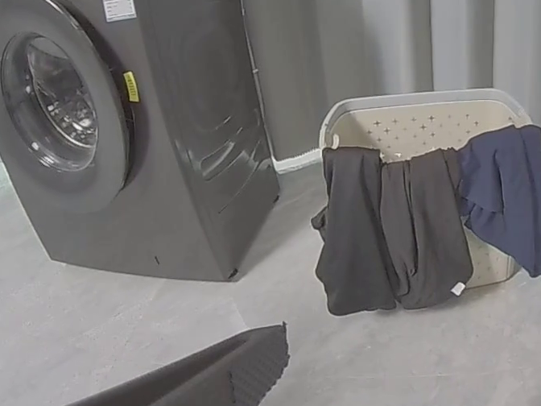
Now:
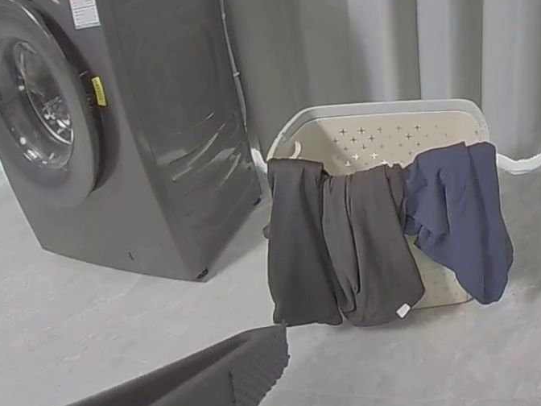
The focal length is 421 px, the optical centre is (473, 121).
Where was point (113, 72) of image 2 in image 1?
[149, 66]
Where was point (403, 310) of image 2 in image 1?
[459, 288]
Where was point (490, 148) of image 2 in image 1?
[538, 130]
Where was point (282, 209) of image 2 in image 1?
[341, 198]
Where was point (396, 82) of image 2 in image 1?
[411, 77]
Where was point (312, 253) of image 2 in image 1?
[371, 238]
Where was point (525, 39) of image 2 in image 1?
[536, 32]
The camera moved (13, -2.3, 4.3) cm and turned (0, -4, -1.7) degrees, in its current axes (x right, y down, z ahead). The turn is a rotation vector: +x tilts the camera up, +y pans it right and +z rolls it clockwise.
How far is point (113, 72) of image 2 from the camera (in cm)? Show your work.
Match in image 1: (149, 66)
Lens distortion: too large to triangulate
Depth by eye ≈ 59.8 cm
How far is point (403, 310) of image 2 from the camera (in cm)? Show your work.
Match in image 1: (459, 288)
Lens distortion: too large to triangulate
Depth by eye ≈ 66.9 cm
